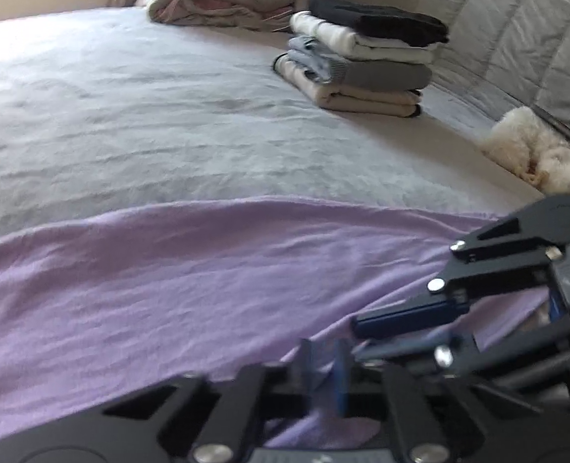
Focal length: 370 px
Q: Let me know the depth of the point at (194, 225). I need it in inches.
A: 8.2 in
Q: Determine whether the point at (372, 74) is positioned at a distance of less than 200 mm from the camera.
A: no
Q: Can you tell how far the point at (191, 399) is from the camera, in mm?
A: 83 mm
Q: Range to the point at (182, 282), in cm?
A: 18.1 cm
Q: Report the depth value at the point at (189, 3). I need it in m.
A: 0.873 m
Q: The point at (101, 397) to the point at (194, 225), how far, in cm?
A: 11.1 cm
